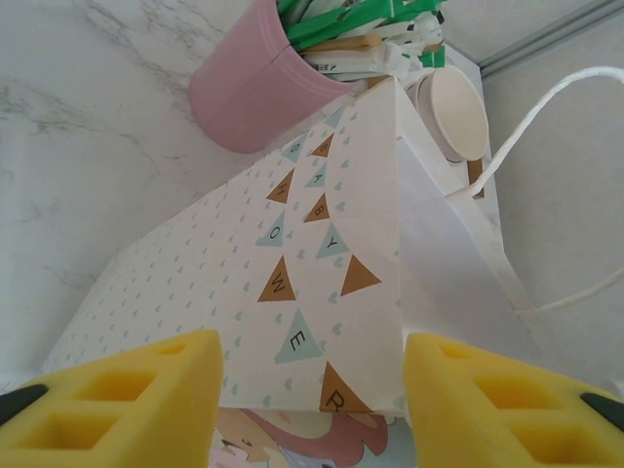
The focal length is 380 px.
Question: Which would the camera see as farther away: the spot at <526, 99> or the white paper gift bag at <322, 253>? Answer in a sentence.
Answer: When the spot at <526, 99> and the white paper gift bag at <322, 253> are compared by camera distance, the farther is the spot at <526, 99>.

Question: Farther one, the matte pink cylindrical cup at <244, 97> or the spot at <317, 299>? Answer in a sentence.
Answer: From the camera's viewpoint, the farther of the matte pink cylindrical cup at <244, 97> and the spot at <317, 299> is the matte pink cylindrical cup at <244, 97>.

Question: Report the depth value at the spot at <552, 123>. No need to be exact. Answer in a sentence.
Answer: The range from the camera to the spot at <552, 123> is 76 centimeters.

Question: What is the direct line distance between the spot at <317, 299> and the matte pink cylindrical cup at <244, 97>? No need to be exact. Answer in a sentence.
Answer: The real-world distance between the spot at <317, 299> and the matte pink cylindrical cup at <244, 97> is approximately 25 centimeters.

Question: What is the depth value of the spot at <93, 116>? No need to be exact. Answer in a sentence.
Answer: Along the camera's viewing axis, the spot at <93, 116> is 32 centimeters out.

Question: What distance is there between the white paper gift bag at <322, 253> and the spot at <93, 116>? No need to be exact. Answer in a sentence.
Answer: The white paper gift bag at <322, 253> and the spot at <93, 116> are 29 centimeters apart.

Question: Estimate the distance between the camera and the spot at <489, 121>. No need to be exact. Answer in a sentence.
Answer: The spot at <489, 121> appears at a camera distance of 87 centimeters.

